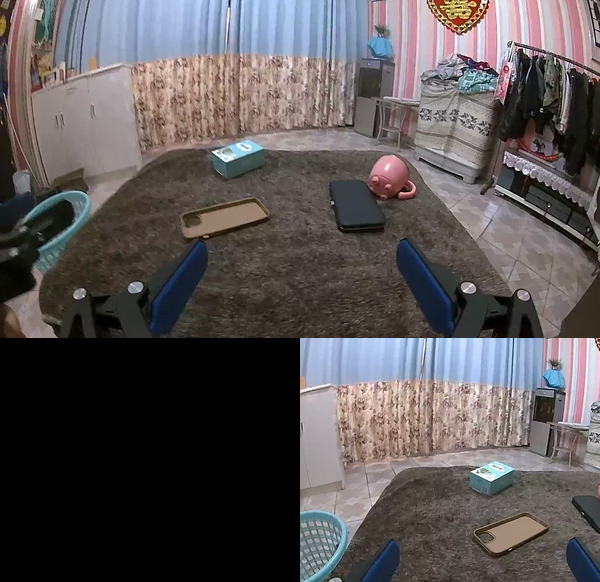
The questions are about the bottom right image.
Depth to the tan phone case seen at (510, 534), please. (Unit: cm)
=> 35.3 centimetres
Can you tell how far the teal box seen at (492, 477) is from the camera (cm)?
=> 49.6 centimetres
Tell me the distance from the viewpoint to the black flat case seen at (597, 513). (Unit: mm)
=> 373 millimetres
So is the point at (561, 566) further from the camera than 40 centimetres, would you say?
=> no
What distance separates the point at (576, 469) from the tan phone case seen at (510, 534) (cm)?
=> 241.9 centimetres
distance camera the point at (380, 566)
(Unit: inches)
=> 3.3 inches
